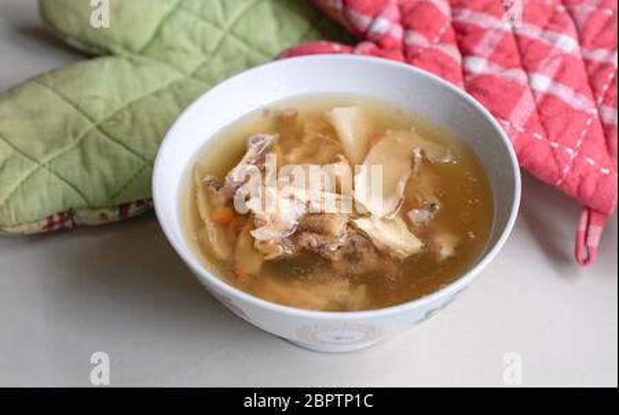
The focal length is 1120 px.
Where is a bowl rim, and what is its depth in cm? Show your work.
Pixel: (339, 315)
Opposite edges: (154, 199), (520, 197)
Size in pixels = √((520 - 154)² + (199 - 197)²) = 366 px
Physical size ≈ 14.7 cm
Depth = focal length × physical size / size in pixels = 1120 × 14.7 / 366 = 45.0 cm
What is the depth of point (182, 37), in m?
0.625
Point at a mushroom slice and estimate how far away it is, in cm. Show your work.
Pixel: (389, 177)
Opposite edges: (373, 215), (399, 131)
Size in pixels = √((399 - 373)² + (215 - 131)²) = 88 px
Physical size ≈ 4.0 cm
Depth = focal length × physical size / size in pixels = 1120 × 4.0 / 88 = 50.9 cm
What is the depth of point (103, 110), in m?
0.583
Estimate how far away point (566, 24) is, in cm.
59.8
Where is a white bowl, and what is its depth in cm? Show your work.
Pixel: (334, 83)
Opposite edges: (153, 193), (519, 171)
Size in pixels = √((519 - 153)² + (193 - 171)²) = 367 px
Physical size ≈ 17.0 cm
Depth = focal length × physical size / size in pixels = 1120 × 17.0 / 367 = 51.9 cm
